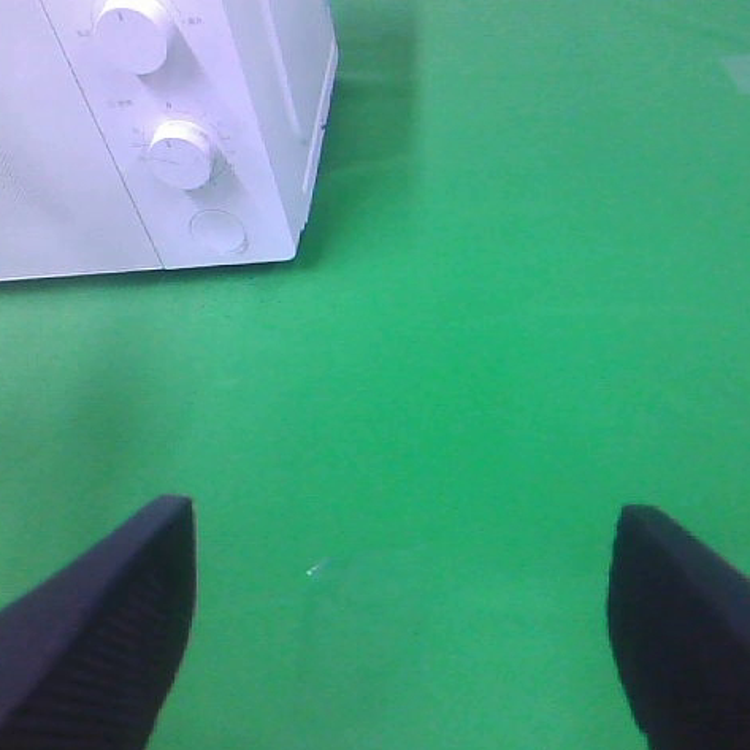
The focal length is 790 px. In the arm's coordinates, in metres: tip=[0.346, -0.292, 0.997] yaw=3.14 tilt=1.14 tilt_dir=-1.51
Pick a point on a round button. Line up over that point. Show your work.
Round button: pixel (179, 153)
Where the gripper would land: below the image
Gap right in the image ≈ -0.140 m
Gap up in the image ≈ 0.334 m
Image right, in the arm's axes = (cos(yaw), sin(yaw)) = (cos(3.14), sin(3.14)) = (-1.000, 0.002)
Image up, in the arm's axes = (-sin(yaw), cos(yaw)) = (-0.002, -1.000)
Move = gap right * image right + gap up * image up = -0.140 * (-1.000, 0.002) + 0.334 * (-0.002, -1.000) = (0.139, -0.334) m
Goal = tip + move = (0.346, -0.292) + (0.139, -0.334) = (0.485, -0.626) m
Distance to move = sqrt(0.139^2 + (-0.334)^2) = 0.362 m
Lined up already (within 0.02 m)? 0.362 >= 0.02, so no
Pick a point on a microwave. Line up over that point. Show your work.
Microwave: pixel (88, 133)
Where the gripper would land: below the image
Gap right in the image ≈ -0.195 m
Gap up in the image ≈ 0.352 m
Image right, in the arm's axes = (cos(yaw), sin(yaw)) = (cos(3.14), sin(3.14)) = (-1.000, 0.002)
Image up, in the arm's axes = (-sin(yaw), cos(yaw)) = (-0.002, -1.000)
Move = gap right * image right + gap up * image up = -0.195 * (-1.000, 0.002) + 0.352 * (-0.002, -1.000) = (0.194, -0.352) m
Goal = tip + move = (0.346, -0.292) + (0.194, -0.352) = (0.540, -0.644) m
Distance to move = sqrt(0.194^2 + (-0.352)^2) = 0.402 m
Lined up already (within 0.02 m)? 0.402 >= 0.02, so no
